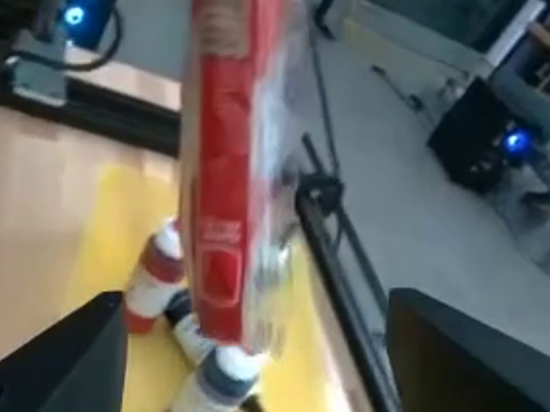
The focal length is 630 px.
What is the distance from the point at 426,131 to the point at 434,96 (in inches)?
26.49

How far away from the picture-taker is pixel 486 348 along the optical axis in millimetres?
84

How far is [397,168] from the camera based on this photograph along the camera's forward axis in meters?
3.384

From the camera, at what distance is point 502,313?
2.696m

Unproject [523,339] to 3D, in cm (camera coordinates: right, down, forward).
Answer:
(98.4, 53.2, 262.5)

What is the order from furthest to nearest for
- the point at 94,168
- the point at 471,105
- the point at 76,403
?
the point at 471,105 > the point at 94,168 > the point at 76,403

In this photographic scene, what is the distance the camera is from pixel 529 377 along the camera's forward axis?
76mm

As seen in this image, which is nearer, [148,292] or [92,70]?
[148,292]

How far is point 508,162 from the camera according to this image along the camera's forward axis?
3592 millimetres

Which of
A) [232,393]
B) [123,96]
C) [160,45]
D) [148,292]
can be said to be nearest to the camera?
[232,393]

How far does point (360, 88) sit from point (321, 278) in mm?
3588

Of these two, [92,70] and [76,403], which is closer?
[76,403]

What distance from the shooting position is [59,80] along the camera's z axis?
2.139 feet

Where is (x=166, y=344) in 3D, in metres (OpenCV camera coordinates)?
(-0.084, 0.107, 0.480)

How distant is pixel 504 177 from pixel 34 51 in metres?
3.388

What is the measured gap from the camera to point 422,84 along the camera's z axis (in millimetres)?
4752

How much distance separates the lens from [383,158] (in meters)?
3.392

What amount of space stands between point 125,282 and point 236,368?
139 mm

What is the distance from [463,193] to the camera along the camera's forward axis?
3.553 m

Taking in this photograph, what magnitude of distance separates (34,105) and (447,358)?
0.606m

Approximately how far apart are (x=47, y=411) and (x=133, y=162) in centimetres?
60.2

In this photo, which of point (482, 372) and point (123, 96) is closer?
point (482, 372)

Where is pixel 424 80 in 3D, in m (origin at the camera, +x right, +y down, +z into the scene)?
(1.099, -0.934, 4.877)
